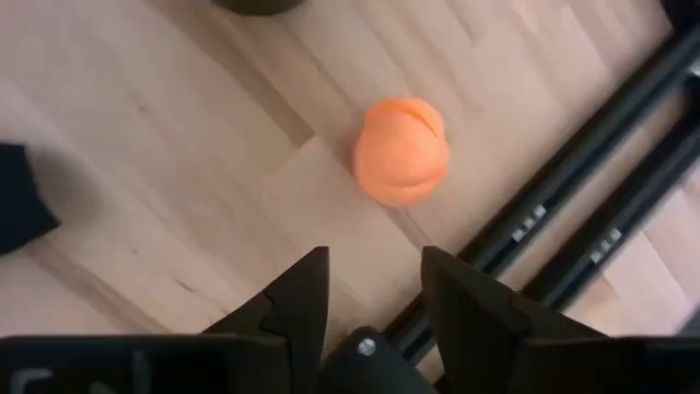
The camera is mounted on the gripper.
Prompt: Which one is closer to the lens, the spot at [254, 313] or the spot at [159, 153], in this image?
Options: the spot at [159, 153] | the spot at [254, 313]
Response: the spot at [254, 313]

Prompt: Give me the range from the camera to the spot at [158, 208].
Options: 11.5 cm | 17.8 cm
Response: 17.8 cm

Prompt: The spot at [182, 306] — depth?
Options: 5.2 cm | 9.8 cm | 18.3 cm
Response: 18.3 cm

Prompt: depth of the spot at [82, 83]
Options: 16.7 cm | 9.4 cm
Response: 16.7 cm

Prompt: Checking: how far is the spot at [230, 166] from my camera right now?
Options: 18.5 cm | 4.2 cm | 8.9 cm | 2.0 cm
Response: 18.5 cm

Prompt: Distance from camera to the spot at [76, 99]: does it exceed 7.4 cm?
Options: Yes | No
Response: Yes

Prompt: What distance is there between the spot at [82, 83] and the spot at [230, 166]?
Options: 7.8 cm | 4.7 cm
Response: 7.8 cm

